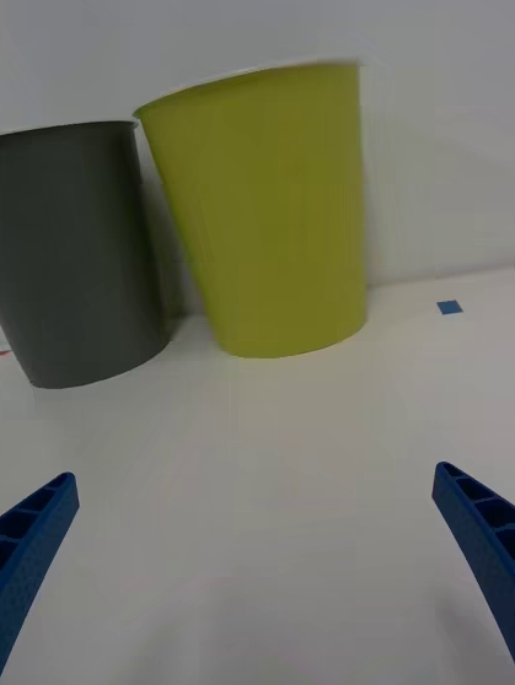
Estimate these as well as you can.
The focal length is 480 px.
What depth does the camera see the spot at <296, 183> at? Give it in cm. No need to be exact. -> 38 centimeters
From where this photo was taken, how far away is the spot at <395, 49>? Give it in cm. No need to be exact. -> 48 centimeters
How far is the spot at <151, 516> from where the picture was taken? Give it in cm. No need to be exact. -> 27 centimeters
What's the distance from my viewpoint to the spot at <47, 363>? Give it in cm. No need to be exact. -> 47 centimeters
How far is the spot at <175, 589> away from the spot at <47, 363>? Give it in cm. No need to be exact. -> 32 centimeters
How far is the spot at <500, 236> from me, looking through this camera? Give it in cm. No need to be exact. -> 55 centimeters
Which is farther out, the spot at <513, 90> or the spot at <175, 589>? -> the spot at <513, 90>
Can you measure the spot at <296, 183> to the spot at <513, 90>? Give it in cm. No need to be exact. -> 28 centimeters
